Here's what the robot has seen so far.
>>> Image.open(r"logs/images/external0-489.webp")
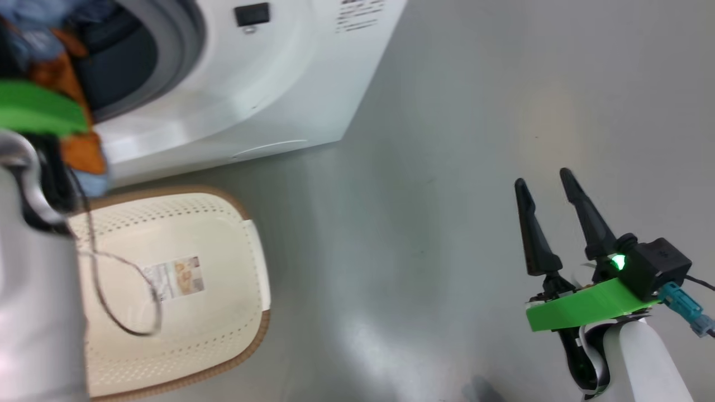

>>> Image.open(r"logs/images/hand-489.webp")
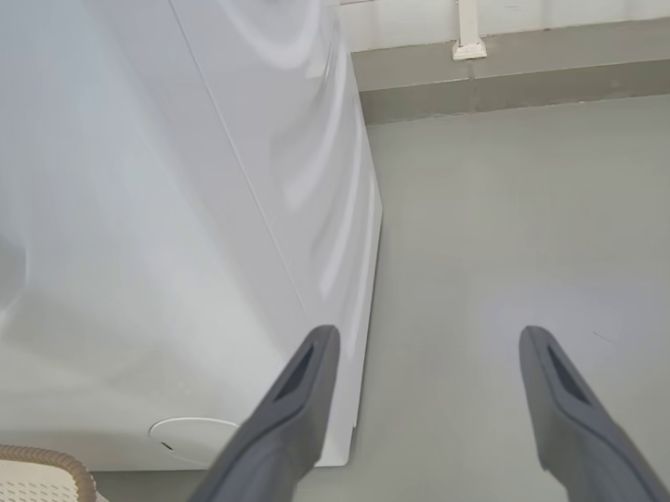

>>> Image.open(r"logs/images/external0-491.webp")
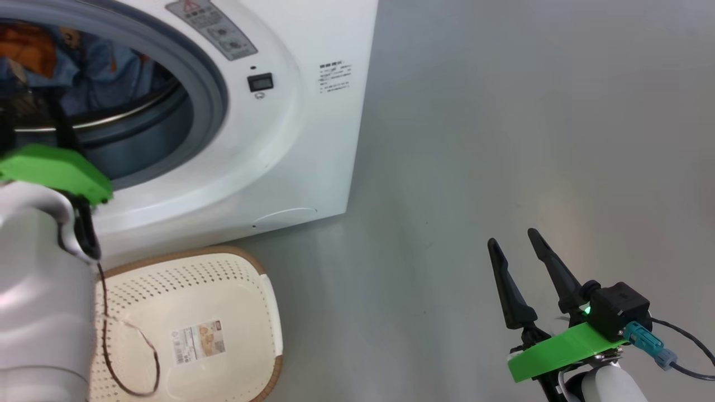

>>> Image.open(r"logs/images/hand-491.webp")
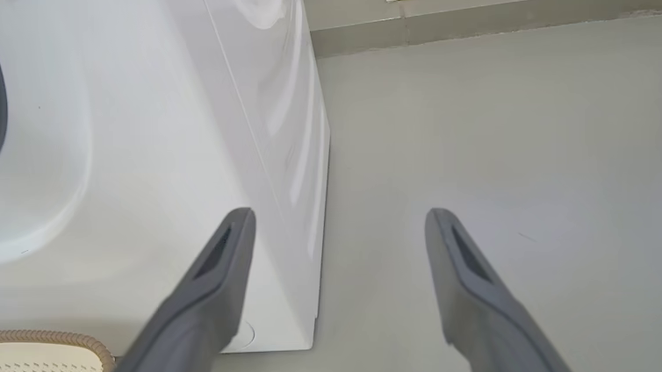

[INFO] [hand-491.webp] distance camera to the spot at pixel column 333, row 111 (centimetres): 85
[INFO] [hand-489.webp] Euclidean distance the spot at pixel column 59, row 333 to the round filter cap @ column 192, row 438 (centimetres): 15
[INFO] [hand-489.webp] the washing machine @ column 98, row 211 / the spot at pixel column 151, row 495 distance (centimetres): 36
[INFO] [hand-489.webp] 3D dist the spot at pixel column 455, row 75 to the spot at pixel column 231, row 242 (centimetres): 76
